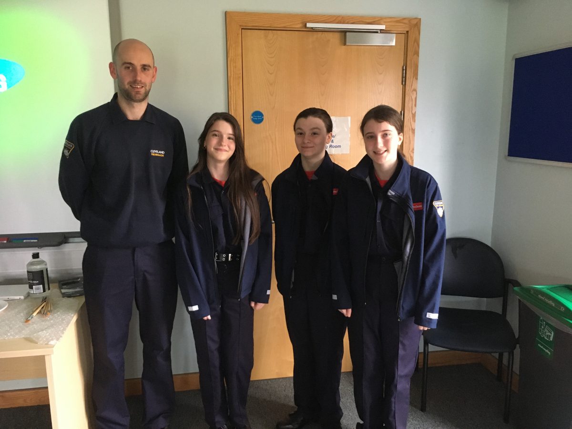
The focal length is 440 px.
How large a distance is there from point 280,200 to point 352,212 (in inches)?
13.5

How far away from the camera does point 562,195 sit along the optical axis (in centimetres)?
219

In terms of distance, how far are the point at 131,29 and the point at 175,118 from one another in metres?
0.53

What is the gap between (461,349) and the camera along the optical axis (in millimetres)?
2135

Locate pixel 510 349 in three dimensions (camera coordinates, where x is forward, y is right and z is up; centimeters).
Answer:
(213, 110, -66)

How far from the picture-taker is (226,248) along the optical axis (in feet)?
6.31

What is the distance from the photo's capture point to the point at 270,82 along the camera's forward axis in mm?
2340

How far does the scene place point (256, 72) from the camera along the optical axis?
2.31 meters

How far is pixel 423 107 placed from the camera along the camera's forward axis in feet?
8.25

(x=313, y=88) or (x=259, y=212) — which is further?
(x=313, y=88)

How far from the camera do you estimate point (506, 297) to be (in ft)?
8.25

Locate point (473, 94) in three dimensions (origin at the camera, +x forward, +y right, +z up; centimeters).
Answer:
(255, 110, 71)

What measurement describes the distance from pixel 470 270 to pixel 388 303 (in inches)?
39.2

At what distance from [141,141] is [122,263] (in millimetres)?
539

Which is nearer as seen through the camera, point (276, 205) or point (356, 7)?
point (276, 205)

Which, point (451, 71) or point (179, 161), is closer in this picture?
point (179, 161)

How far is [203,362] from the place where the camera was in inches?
79.0

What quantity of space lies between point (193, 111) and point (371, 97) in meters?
0.99

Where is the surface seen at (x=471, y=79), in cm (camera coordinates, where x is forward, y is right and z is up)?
(253, 108, 79)

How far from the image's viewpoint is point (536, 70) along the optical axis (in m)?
2.29

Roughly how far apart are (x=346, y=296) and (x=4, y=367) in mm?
1668
